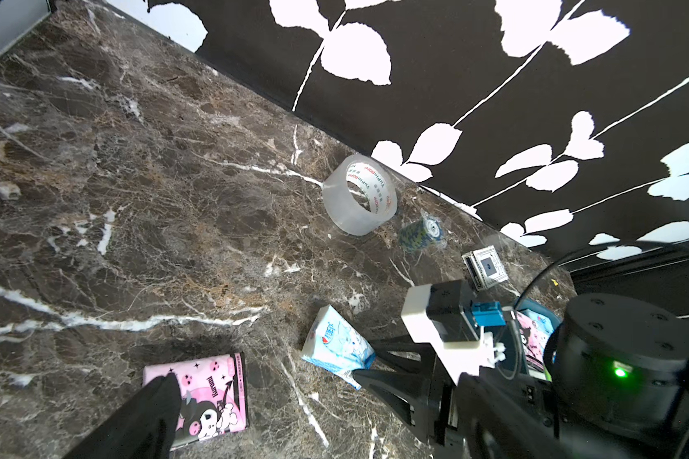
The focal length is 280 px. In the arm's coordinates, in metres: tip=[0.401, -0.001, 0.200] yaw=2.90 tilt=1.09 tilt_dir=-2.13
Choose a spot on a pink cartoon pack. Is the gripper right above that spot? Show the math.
Pink cartoon pack: at (213, 398)
Where the gripper would land: (220, 398)
Error right in the image ≈ -0.005 m
Error up in the image ≈ 0.001 m
Image right, in the arm's axes = (cos(yaw), sin(yaw)) = (cos(2.90), sin(2.90)) = (-0.971, 0.239)
Image up, in the arm's axes = (-sin(yaw), cos(yaw)) = (-0.239, -0.971)
Move = error right · image right + error up · image up = -0.005 · (-0.971, 0.239) + 0.001 · (-0.239, -0.971) = (0.005, -0.002) m
Goal = tip + move = (0.401, -0.001) + (0.005, -0.002) = (0.406, -0.003) m
Length of the move = √(0.005² + (-0.002)²) = 0.005 m
Lined up (within 0.02 m)? 0.005 < 0.02, so yes
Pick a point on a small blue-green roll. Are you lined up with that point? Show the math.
Small blue-green roll: at (422, 233)
Where the gripper would land: (220, 398)
Error right in the image ≈ 0.246 m
Error up in the image ≈ 0.197 m
Image right, in the arm's axes = (cos(yaw), sin(yaw)) = (cos(2.90), sin(2.90)) = (-0.971, 0.239)
Image up, in the arm's axes = (-sin(yaw), cos(yaw)) = (-0.239, -0.971)
Move = error right · image right + error up · image up = 0.246 · (-0.971, 0.239) + 0.197 · (-0.239, -0.971) = (-0.286, -0.132) m
Goal = tip + move = (0.401, -0.001) + (-0.286, -0.132) = (0.115, -0.133) m
Length of the move = √((-0.286)² + (-0.132)²) = 0.315 m
Lined up (within 0.02 m)? 0.315 ≥ 0.02, so no
